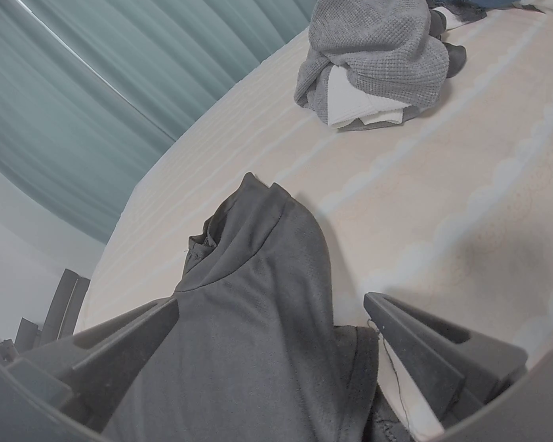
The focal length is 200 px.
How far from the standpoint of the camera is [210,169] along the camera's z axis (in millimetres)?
396

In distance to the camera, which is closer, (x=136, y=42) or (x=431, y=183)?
(x=431, y=183)

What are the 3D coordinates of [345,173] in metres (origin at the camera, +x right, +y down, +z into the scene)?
(0.063, -0.042, 0.178)

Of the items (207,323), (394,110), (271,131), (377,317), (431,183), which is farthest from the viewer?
(271,131)

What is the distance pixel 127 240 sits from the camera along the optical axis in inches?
22.02

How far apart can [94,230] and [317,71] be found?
258.3 centimetres

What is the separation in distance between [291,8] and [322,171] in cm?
133.6

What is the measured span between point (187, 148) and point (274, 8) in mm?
1023

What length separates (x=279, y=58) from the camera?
626 millimetres

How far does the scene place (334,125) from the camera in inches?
7.68

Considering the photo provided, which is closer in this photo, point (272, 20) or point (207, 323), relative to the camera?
point (207, 323)

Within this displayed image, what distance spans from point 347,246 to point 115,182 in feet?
6.382

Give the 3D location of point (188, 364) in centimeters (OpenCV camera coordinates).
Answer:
(-8.1, 13.9, 16.6)

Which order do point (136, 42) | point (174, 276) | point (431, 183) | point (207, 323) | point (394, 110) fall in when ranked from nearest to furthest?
point (431, 183)
point (394, 110)
point (207, 323)
point (174, 276)
point (136, 42)

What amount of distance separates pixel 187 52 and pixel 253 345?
1.419 m

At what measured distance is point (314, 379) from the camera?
9.7 cm

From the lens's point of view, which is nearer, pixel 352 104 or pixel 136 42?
pixel 352 104

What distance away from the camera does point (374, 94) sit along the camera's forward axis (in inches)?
6.08

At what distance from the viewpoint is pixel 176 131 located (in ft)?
4.115

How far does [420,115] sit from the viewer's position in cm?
15.1

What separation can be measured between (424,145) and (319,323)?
0.154 m

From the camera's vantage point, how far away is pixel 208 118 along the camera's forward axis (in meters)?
0.764

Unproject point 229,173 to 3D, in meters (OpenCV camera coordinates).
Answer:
(-0.078, -0.078, 0.327)
